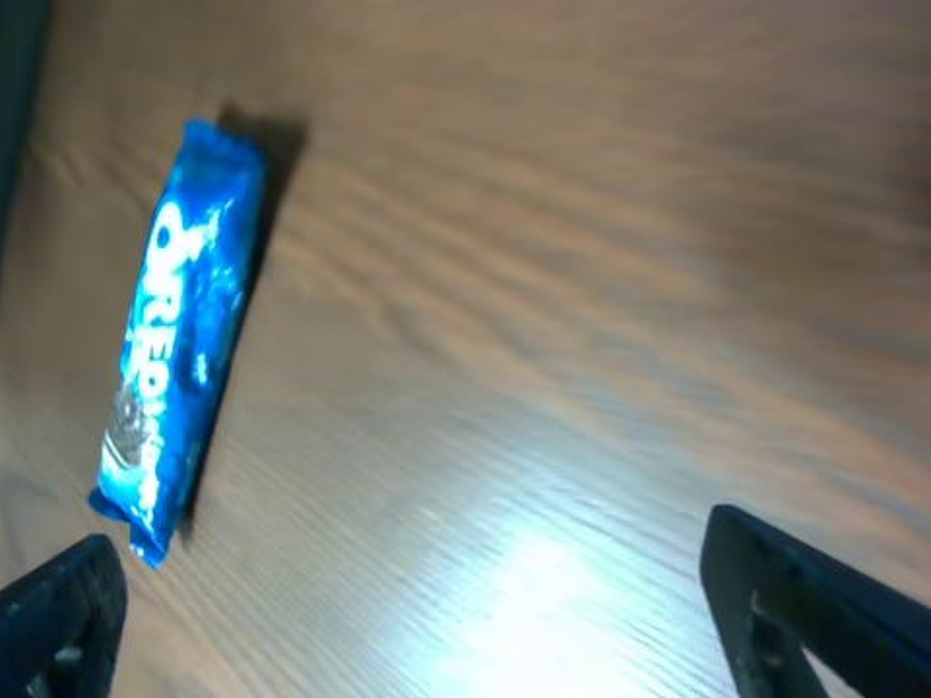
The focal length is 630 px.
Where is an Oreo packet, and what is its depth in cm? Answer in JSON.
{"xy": [191, 299], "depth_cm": 26.5}
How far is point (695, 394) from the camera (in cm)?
17.7
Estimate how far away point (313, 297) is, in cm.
26.0
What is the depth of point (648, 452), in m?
0.184
